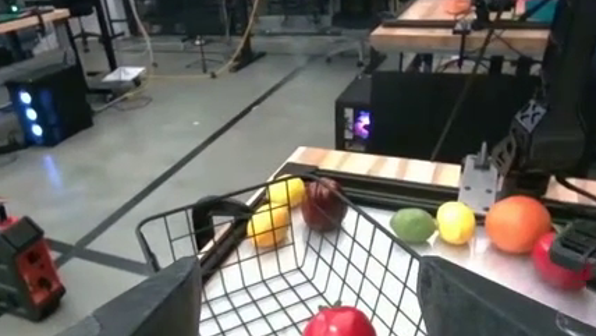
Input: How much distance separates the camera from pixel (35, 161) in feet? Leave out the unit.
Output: 10.0
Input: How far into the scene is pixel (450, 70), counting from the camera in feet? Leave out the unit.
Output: 6.1
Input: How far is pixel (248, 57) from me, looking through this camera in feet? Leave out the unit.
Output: 17.4
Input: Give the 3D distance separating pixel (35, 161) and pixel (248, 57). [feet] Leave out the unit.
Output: 9.3
